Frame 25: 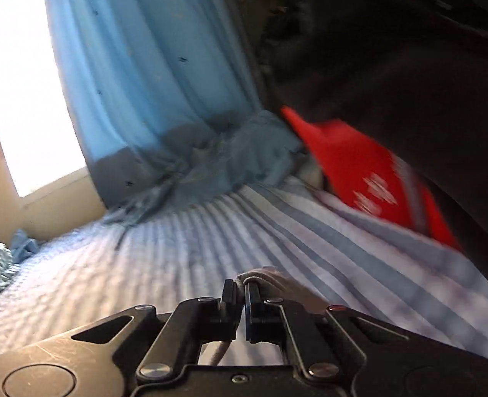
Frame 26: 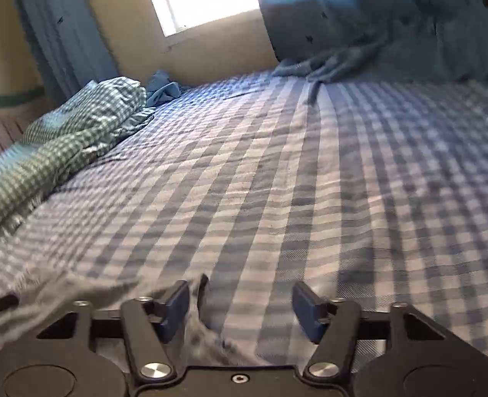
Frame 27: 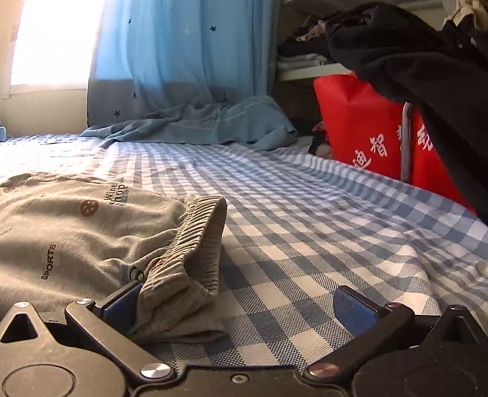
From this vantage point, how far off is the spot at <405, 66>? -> 35.1 cm
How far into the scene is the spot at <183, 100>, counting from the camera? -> 140.4 cm
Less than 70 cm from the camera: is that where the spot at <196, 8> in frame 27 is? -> no
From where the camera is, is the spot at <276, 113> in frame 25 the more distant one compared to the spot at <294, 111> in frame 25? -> yes
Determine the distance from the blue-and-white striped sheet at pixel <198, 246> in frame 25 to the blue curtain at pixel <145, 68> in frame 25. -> 104.6 cm
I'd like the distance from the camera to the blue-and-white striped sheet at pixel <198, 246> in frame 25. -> 66.0 cm
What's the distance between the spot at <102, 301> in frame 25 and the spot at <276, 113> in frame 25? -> 103.7 cm
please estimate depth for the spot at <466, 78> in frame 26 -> 56.6 cm
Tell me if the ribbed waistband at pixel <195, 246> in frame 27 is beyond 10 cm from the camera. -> yes
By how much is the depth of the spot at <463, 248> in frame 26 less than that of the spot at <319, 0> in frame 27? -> 101.7 cm
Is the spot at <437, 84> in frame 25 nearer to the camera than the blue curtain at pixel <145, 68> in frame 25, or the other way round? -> the spot at <437, 84> in frame 25
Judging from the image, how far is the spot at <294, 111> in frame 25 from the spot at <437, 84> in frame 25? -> 21.4 cm
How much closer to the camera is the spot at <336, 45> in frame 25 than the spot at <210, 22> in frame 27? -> 104.4 cm
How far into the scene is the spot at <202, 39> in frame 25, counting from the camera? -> 125.9 cm
